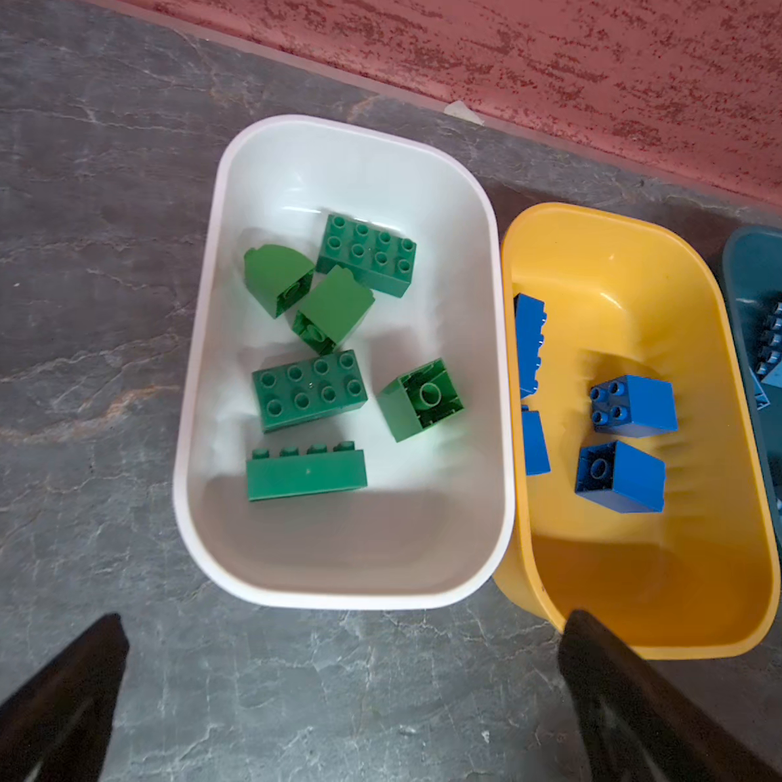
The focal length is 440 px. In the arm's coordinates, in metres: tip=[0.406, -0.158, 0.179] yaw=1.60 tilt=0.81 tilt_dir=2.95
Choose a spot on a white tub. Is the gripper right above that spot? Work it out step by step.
White tub: at (188, 432)
Going straight down, the gripper lands at: (285, 593)
Error right in the picture: about -0.044 m
Error up in the picture: about 0.063 m
Picture right, in the arm's axes = (cos(yaw), sin(yaw)) = (cos(1.60), sin(1.60)) = (-0.029, 1.000)
Picture up, in the arm's axes = (-sin(yaw), cos(yaw)) = (-1.000, -0.029)
Move = error right * picture right + error up * picture up = -0.044 * (-0.029, 1.000) + 0.063 * (-1.000, -0.029) = (-0.062, -0.046) m
Target = tip + move = (0.406, -0.158) + (-0.062, -0.046) = (0.344, -0.204) m
Distance to move = sqrt((-0.062)^2 + (-0.046)^2) = 0.077 m
Lined up (within 0.02 m)? 0.077 >= 0.02, so no
